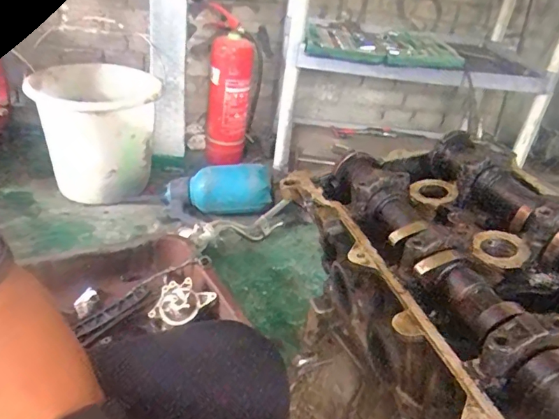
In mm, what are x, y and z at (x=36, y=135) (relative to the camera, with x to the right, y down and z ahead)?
(-653, -198, 1280)

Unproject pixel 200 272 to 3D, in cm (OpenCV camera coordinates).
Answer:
(-15.9, 12.6, 96.2)

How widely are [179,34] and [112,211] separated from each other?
52.0 cm

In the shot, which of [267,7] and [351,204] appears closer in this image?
[351,204]

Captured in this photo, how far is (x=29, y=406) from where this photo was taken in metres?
0.297

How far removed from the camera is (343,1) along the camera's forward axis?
147.9 centimetres

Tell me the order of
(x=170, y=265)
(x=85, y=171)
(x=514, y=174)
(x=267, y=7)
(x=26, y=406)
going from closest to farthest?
1. (x=26, y=406)
2. (x=514, y=174)
3. (x=170, y=265)
4. (x=85, y=171)
5. (x=267, y=7)

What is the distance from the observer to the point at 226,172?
4.395ft

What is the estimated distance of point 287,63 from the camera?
1493 millimetres

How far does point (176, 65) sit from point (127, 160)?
1.080 feet

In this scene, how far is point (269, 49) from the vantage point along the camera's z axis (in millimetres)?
1509

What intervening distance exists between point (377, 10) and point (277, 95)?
1.431ft

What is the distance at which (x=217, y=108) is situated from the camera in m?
1.625

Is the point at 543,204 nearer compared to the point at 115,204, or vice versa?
the point at 543,204

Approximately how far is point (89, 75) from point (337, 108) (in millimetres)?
843

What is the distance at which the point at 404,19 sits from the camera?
151.7cm

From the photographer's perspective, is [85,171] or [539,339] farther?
[85,171]

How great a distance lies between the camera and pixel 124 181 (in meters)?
1.297

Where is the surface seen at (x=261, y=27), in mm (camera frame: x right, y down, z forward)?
(-56, -576, 1504)

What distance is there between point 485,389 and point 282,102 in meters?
1.372

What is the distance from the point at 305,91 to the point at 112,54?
0.681 meters

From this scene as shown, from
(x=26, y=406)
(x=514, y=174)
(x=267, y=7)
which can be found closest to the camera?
(x=26, y=406)

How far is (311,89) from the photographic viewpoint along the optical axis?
1.757m
